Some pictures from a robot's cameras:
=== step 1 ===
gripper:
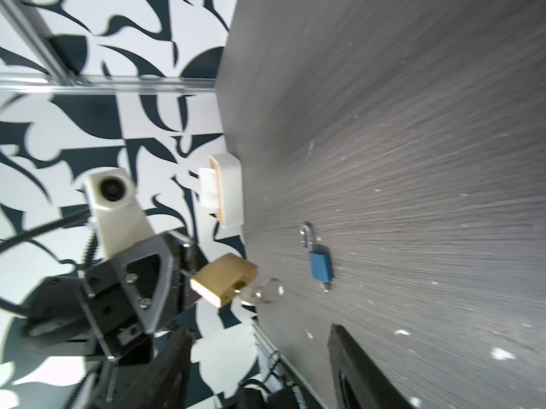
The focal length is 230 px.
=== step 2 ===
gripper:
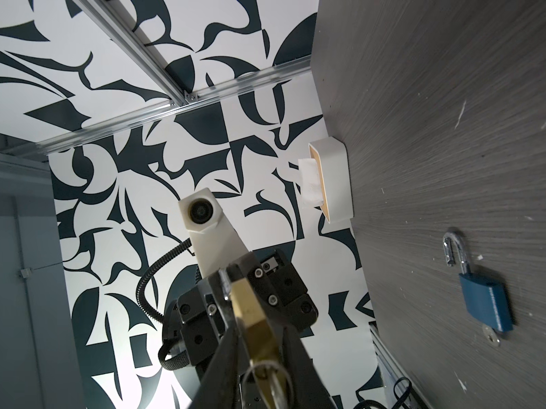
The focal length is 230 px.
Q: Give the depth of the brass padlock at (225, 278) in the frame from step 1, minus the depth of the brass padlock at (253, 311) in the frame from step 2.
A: 5.5 cm
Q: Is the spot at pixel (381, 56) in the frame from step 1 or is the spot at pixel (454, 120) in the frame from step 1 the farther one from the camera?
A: the spot at pixel (381, 56) in the frame from step 1
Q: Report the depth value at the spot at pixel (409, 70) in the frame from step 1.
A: 17.8 cm
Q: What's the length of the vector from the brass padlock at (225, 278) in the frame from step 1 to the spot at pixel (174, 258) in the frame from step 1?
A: 3.5 cm
